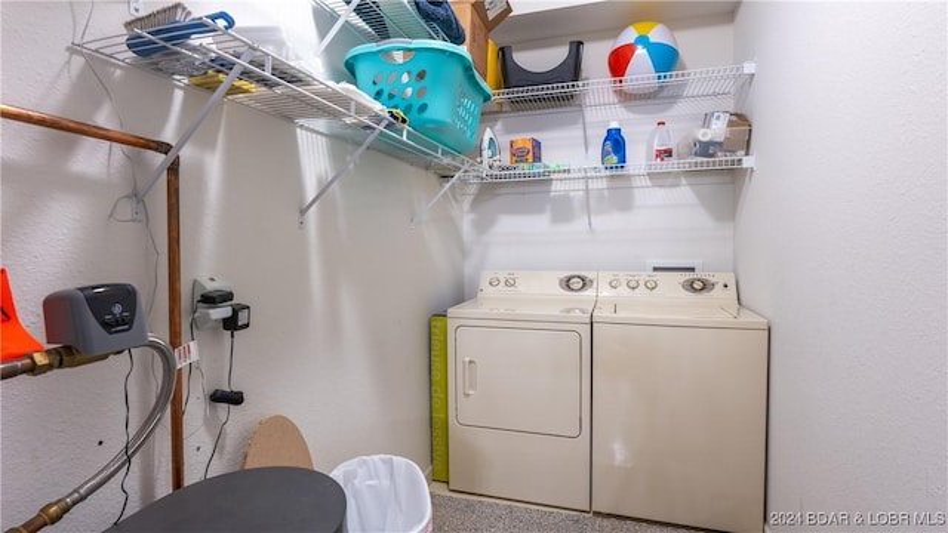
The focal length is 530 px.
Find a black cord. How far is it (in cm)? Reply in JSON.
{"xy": [126, 440], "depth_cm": 115.2}
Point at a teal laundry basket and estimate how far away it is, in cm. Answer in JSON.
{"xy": [424, 86], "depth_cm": 170.0}
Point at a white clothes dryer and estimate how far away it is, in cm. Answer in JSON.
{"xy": [522, 387], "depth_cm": 242.3}
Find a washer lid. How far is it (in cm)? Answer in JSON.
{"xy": [676, 314], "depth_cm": 230.3}
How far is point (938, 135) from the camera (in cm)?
108.2
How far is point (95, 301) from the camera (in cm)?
89.2
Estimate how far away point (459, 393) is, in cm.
252.8
